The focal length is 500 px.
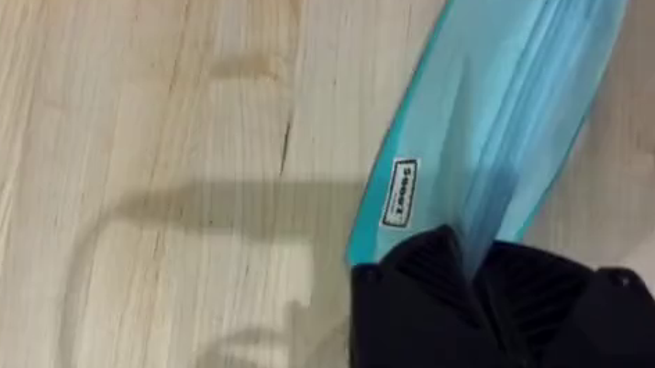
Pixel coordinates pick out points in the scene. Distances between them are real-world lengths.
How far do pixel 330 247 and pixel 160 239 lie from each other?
91mm

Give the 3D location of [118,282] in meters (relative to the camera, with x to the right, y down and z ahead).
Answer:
(-0.110, 0.052, 0.266)

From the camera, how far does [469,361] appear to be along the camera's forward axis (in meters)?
0.106

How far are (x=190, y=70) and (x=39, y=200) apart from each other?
0.106 metres

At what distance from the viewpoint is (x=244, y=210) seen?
0.899 feet

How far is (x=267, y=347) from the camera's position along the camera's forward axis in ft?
0.865

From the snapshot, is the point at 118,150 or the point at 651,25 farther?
the point at 651,25

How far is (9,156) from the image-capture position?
0.274m

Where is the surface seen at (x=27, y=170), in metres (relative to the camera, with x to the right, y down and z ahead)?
(-0.159, -0.007, 0.273)

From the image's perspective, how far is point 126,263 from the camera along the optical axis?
0.268 m

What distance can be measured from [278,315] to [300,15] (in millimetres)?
167

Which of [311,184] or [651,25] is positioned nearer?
[311,184]

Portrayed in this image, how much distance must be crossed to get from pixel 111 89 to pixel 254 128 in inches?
3.14

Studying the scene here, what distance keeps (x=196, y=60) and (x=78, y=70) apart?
0.063m

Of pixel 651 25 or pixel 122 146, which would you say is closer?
pixel 122 146

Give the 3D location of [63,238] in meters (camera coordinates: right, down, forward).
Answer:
(-0.139, 0.029, 0.269)

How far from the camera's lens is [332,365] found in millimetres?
263

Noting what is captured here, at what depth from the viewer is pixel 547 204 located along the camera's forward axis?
0.281m

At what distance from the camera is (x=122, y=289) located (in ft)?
0.872

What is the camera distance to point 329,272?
0.270 m

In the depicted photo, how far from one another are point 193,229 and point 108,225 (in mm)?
44
